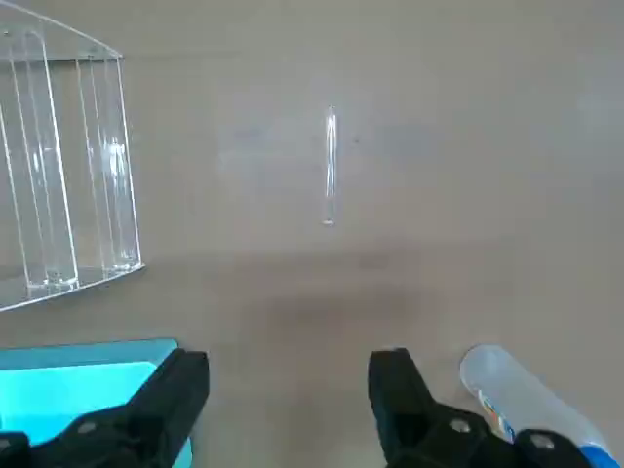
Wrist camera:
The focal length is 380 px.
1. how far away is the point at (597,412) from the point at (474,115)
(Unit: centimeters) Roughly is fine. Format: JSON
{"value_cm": 55}
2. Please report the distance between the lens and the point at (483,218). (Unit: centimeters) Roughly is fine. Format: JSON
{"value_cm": 59}
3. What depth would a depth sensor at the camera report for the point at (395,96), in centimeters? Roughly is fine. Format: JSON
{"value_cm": 56}
